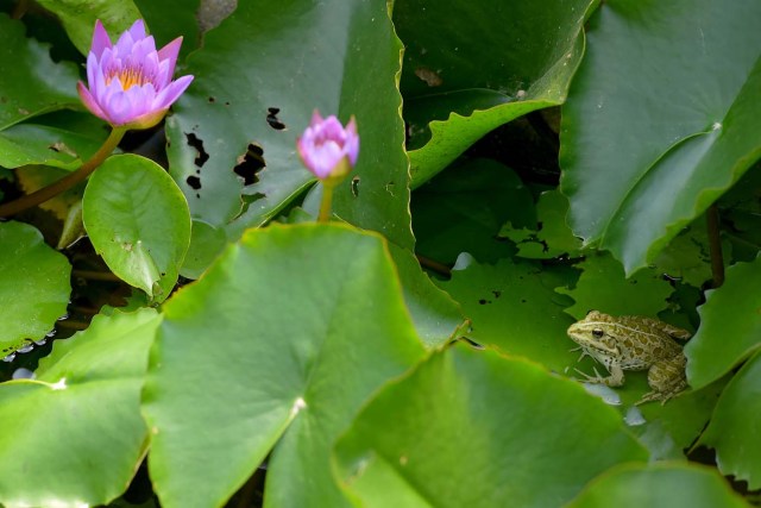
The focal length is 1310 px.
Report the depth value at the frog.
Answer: 27 inches
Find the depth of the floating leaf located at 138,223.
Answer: 27 inches
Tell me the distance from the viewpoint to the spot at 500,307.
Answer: 28 inches
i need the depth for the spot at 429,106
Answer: 32 inches
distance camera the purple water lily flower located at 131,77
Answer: 27 inches
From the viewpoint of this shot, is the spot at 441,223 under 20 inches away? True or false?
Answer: false
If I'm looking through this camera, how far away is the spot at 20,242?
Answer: 29 inches
